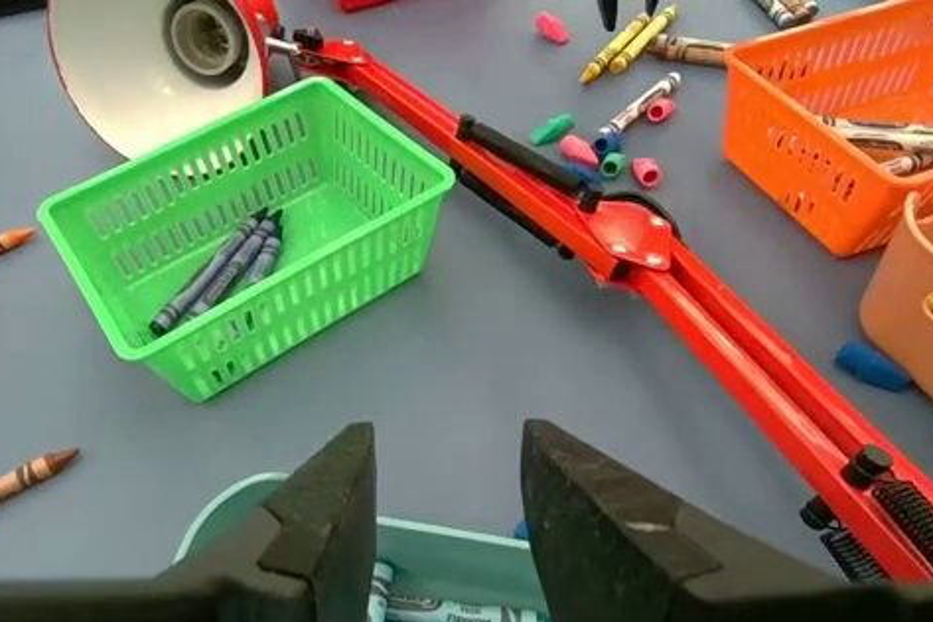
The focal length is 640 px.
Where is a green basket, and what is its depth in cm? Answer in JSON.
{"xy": [302, 155], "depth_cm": 33.8}
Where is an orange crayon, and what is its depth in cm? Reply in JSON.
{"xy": [48, 465], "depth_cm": 26.0}
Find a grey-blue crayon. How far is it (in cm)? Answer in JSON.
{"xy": [219, 259], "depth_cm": 31.7}
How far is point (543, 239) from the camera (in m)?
0.300
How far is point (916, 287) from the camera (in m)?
0.232
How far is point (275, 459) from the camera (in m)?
0.260
